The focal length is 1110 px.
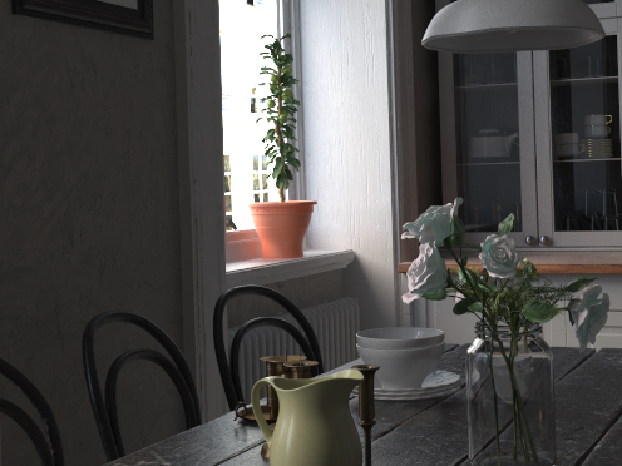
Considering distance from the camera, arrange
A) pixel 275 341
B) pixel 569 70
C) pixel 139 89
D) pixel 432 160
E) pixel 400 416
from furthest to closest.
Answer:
1. pixel 432 160
2. pixel 569 70
3. pixel 275 341
4. pixel 139 89
5. pixel 400 416

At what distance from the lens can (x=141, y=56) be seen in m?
2.71

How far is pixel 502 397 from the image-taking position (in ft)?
5.41

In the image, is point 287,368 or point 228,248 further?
point 228,248

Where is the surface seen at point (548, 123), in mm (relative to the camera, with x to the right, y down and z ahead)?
(957, -442, 4451)

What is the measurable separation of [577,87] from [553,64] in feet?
0.44

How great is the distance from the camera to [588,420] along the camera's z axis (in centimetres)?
202

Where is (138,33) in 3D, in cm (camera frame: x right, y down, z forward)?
(-42, -49, 268)

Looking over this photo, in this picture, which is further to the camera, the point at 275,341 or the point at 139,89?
the point at 275,341

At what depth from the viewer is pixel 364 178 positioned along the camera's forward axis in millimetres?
4322

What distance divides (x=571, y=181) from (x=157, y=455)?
294 centimetres

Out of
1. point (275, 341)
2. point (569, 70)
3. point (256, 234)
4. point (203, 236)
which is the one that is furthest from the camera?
point (569, 70)

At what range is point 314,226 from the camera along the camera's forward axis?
4422 millimetres

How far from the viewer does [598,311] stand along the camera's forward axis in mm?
1626

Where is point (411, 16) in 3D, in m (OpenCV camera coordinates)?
(0.42, -0.89, 4.53)

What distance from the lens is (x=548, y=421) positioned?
5.47 feet

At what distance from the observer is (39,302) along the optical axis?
236 centimetres

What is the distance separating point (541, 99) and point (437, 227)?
2.92 meters

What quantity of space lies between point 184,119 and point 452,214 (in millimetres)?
1316

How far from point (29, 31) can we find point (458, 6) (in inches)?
35.3

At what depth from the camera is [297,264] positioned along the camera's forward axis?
12.8 feet

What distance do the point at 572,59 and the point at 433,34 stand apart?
234cm

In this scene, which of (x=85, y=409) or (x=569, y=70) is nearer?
(x=85, y=409)
